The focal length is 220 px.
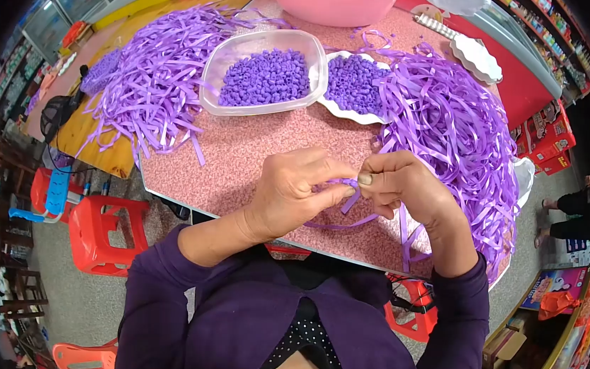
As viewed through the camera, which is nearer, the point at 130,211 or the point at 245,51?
the point at 245,51

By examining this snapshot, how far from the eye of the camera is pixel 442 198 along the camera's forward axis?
0.199m

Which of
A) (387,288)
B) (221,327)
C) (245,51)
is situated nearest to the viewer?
(221,327)

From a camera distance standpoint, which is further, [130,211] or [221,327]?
[130,211]

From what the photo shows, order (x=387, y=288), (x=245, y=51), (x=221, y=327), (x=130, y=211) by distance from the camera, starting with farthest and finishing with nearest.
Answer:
1. (x=130, y=211)
2. (x=387, y=288)
3. (x=245, y=51)
4. (x=221, y=327)

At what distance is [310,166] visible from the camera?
8.36 inches

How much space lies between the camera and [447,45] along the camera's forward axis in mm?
448

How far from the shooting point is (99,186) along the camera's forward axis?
99.7cm

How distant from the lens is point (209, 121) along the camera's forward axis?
37.2cm

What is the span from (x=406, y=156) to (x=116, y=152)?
53.9 cm

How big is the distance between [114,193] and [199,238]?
4.087 feet

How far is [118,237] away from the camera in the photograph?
3.051ft

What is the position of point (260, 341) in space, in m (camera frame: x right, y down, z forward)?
(-0.037, 0.162, 0.182)

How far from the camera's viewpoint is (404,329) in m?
0.656

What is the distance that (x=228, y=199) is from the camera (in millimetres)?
334

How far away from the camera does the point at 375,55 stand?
0.418m

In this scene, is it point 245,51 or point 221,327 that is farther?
point 245,51

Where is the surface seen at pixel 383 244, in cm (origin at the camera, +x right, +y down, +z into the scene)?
(13.7, 9.1, 30.9)

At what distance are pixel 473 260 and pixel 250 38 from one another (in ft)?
1.992

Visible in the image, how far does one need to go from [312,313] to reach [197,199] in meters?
0.247

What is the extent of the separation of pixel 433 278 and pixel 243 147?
377mm

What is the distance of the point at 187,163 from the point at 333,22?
49.8 cm

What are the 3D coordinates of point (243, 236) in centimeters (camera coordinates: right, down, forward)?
(-5.8, 5.9, 23.6)
